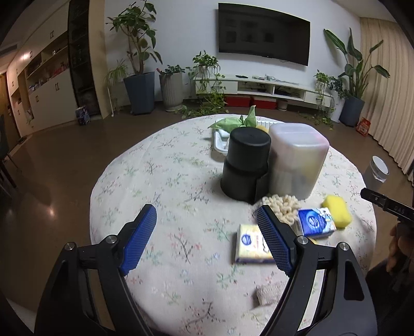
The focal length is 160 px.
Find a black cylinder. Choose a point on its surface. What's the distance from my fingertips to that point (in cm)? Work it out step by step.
Where the fingertips would meet: at (205, 206), depth ≈ 13.1 cm
Black cylinder: at (246, 165), depth ≈ 24.4 cm
Ahead = object depth - fingertip depth = 24.4 - 13.1 = 11.3 cm
Right of the fingertips ≈ 6.3 cm
Down from the fingertips ≈ -3.4 cm
Distance = sqrt(ahead^2 + right^2 + down^2) = sqrt(11.3^2 + 6.3^2 + (-3.4)^2) = 13.4 cm
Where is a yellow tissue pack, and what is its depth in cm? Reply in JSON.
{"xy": [250, 246], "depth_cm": 18.9}
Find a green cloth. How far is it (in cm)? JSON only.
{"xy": [233, 121], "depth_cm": 41.1}
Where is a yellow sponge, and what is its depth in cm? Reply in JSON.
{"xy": [337, 211], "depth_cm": 21.5}
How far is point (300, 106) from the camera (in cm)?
193.3
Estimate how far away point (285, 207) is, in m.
0.216
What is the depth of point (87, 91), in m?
1.712
